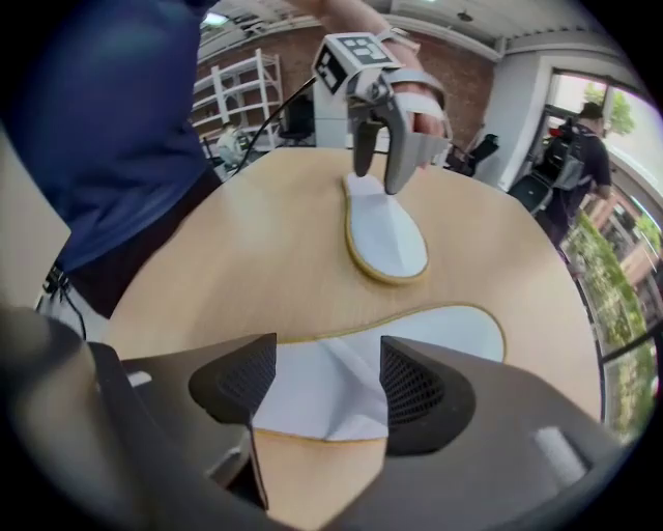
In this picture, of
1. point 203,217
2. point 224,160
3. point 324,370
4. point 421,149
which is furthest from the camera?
point 224,160

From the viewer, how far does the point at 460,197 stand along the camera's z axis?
30.2 cm

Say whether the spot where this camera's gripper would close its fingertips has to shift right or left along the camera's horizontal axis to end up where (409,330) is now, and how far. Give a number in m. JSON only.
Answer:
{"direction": "right", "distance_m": 0.072}

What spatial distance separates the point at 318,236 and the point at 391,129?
151 millimetres

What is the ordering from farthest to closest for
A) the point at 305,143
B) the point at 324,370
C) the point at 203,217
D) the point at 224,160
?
the point at 305,143 > the point at 224,160 > the point at 203,217 > the point at 324,370

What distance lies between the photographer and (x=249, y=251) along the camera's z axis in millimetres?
192

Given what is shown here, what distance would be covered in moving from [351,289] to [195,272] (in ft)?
0.672

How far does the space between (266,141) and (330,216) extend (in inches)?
139.60

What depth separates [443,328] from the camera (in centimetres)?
11.2

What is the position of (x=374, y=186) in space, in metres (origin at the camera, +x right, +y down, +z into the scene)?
(0.084, -0.143, 0.277)

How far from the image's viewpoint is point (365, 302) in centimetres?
15.0

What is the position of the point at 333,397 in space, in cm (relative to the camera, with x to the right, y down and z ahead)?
(0.2, 9.5, 8.8)

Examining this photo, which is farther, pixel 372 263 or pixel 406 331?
pixel 372 263

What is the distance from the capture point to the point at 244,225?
22.5 cm

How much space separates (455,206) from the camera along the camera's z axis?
10.70 inches

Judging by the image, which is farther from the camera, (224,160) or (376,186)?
(224,160)

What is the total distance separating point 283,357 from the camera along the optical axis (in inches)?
4.22

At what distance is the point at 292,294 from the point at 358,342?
0.264 ft

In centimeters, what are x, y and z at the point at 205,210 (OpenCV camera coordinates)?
(-25.6, -10.4, 26.1)

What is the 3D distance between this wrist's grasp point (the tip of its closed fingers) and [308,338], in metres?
0.023

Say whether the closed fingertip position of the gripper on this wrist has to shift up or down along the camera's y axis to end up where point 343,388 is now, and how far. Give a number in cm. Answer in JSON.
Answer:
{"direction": "down", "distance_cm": 3.5}

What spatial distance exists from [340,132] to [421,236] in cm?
274.2

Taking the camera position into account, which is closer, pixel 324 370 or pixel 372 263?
pixel 324 370

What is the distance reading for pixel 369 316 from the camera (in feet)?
0.458

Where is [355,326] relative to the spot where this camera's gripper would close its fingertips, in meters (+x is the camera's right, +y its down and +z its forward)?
(0.029, 0.006, 0.027)

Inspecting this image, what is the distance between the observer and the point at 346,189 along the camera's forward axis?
0.894 feet

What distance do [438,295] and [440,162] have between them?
58.56 inches
